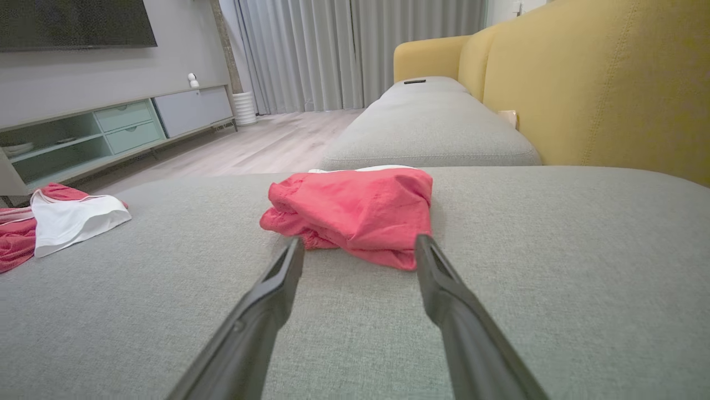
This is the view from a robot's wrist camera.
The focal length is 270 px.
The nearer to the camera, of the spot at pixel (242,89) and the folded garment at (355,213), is the folded garment at (355,213).
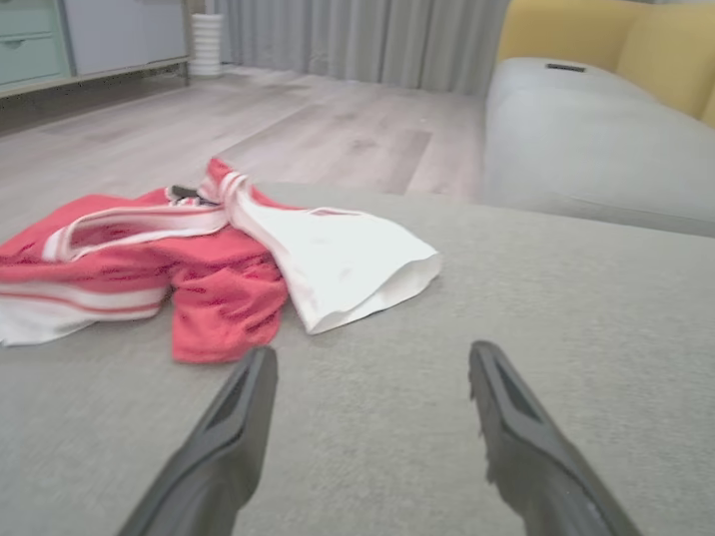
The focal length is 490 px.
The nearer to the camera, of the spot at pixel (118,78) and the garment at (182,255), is the garment at (182,255).
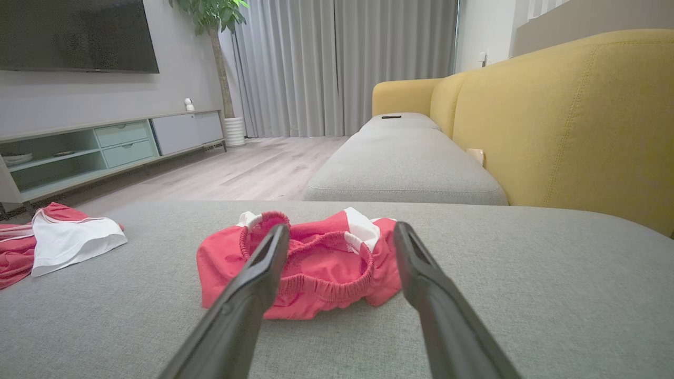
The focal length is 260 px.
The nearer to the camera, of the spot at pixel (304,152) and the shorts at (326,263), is the shorts at (326,263).
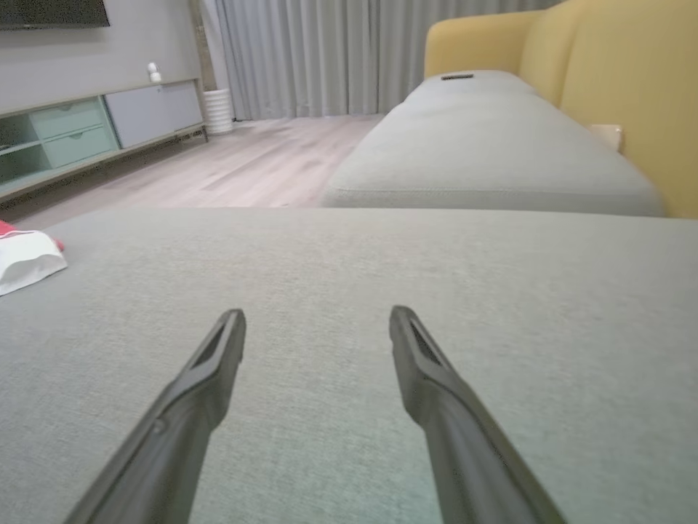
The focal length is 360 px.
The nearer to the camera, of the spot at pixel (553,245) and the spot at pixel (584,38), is the spot at pixel (553,245).
